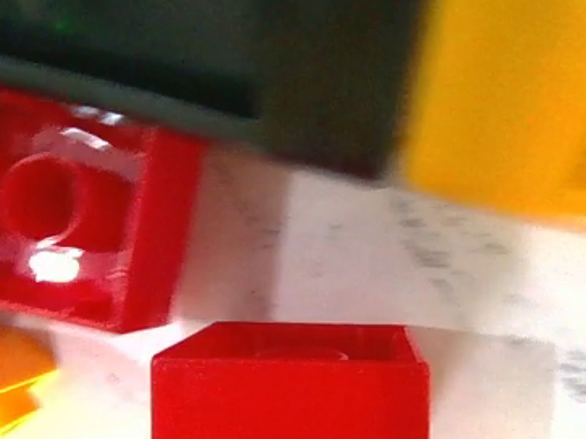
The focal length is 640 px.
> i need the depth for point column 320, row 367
6.8 centimetres.
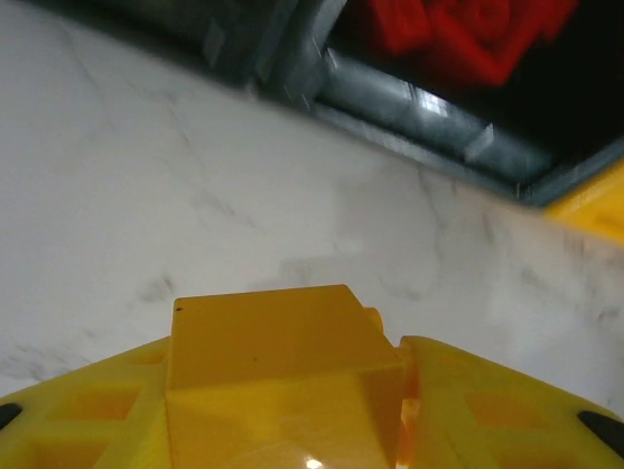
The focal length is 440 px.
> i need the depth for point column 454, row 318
20.5 centimetres.
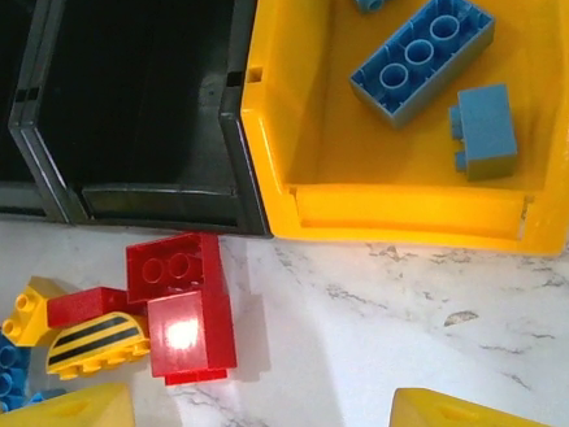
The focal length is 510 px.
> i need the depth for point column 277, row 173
21.7 centimetres.
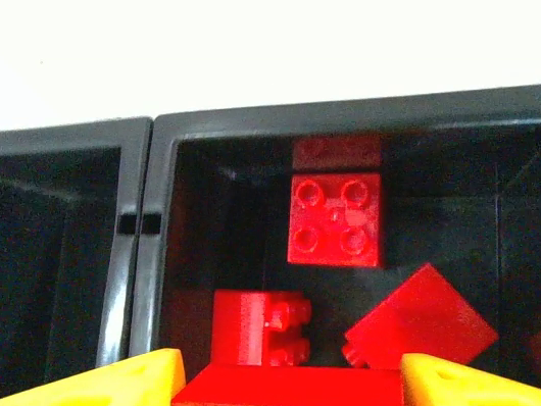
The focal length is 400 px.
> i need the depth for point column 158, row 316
11.3 centimetres.
